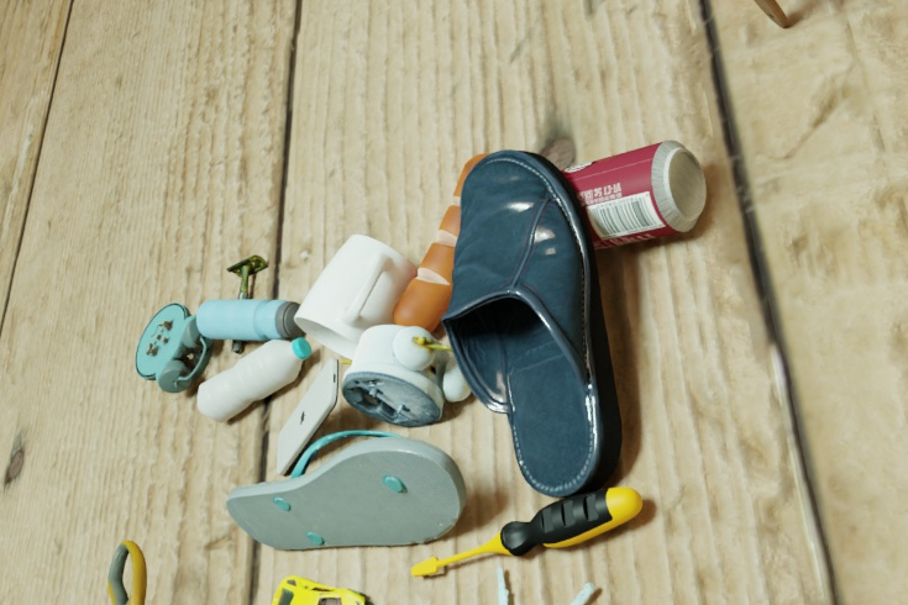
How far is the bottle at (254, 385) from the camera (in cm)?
108.2
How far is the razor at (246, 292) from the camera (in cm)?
117.5
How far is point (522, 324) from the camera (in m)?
0.745
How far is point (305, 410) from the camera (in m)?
0.972
